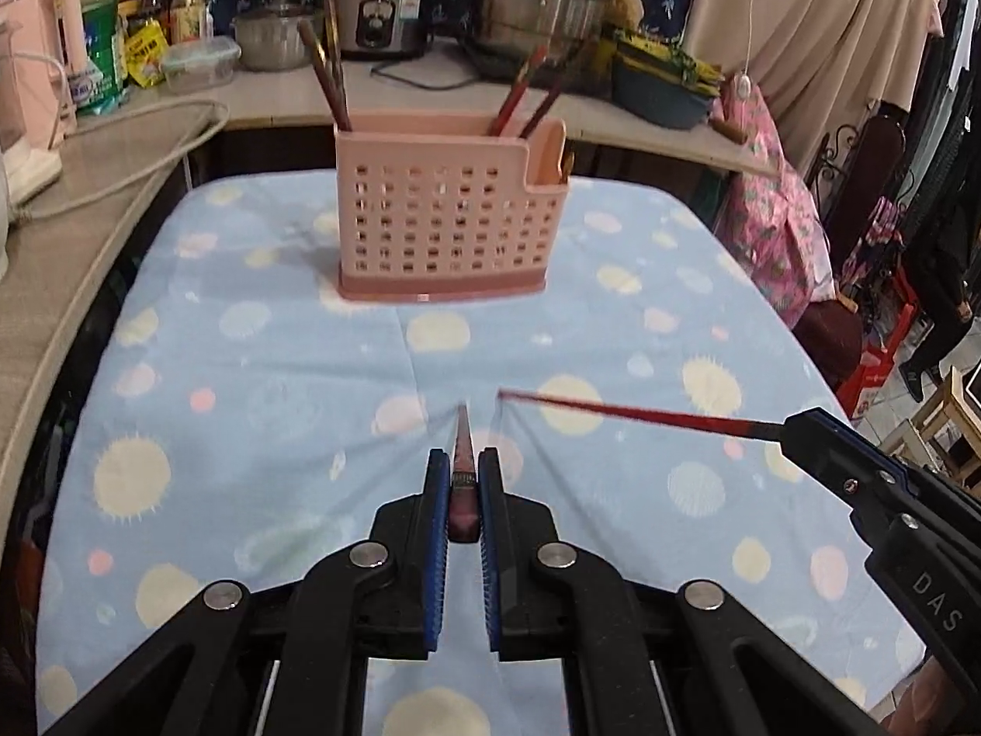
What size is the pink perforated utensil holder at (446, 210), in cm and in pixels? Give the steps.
Physical size ≈ 15.8 cm
Opposite edges: (450, 113), (454, 299)
Size in pixels = sqrt((454 - 450)^2 + (299 - 113)^2) = 186 px
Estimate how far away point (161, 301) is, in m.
0.362
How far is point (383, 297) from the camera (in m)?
0.398
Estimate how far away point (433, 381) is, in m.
0.345
